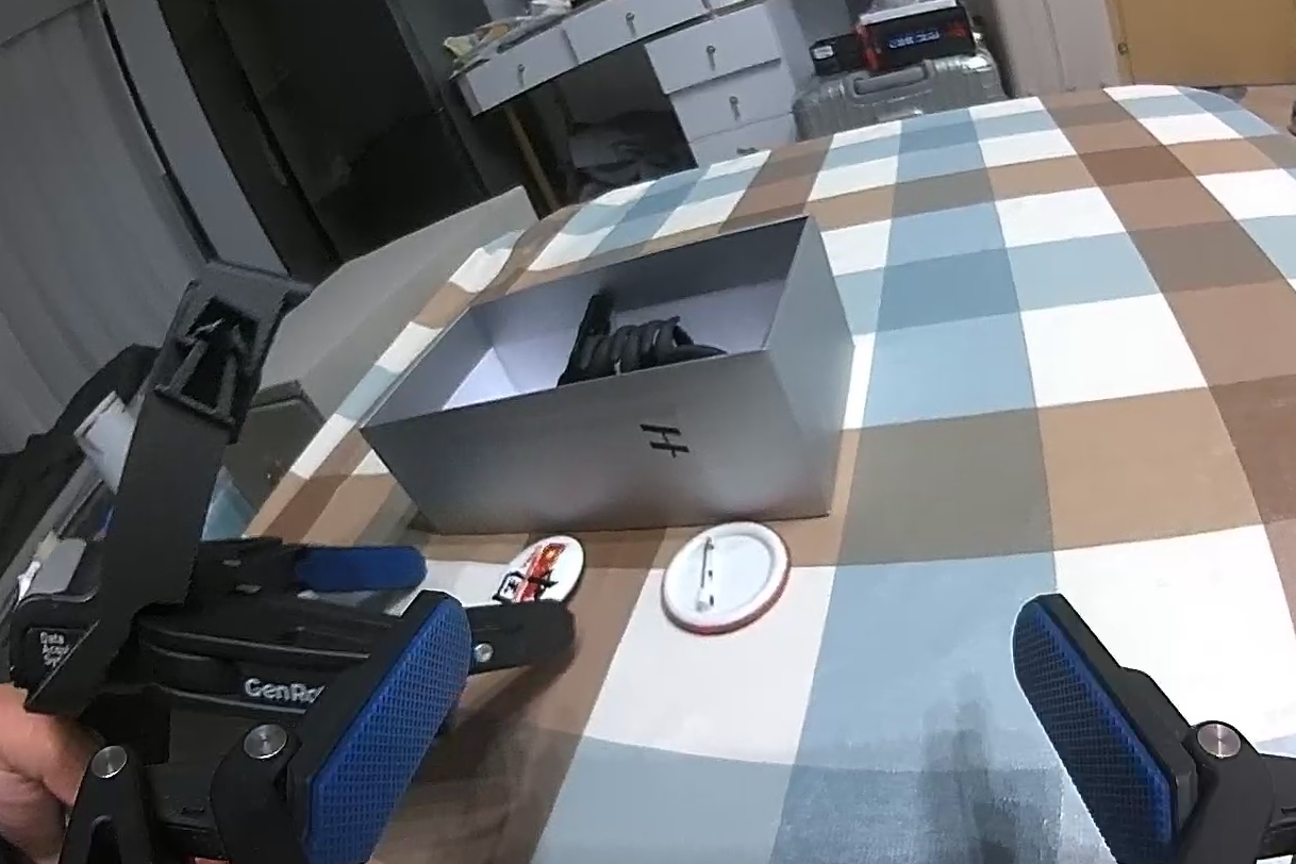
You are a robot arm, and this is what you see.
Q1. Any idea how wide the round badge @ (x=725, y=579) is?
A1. 4.1 cm

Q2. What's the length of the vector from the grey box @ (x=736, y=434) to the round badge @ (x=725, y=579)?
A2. 4.4 cm

